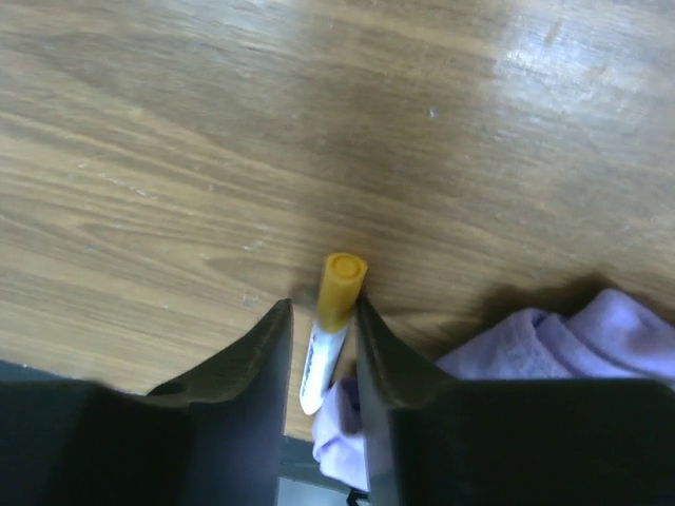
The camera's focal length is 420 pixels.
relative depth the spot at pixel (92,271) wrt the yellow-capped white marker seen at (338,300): 3 cm.
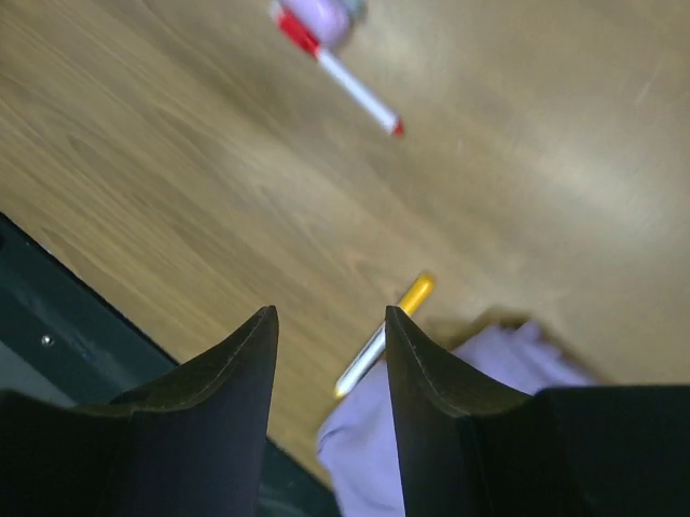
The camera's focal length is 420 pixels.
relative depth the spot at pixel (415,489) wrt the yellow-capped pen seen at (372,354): -23 cm.
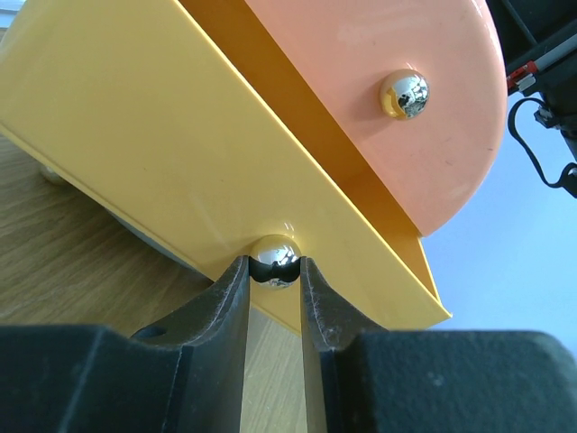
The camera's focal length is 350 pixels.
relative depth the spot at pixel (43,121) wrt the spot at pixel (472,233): -54 cm.
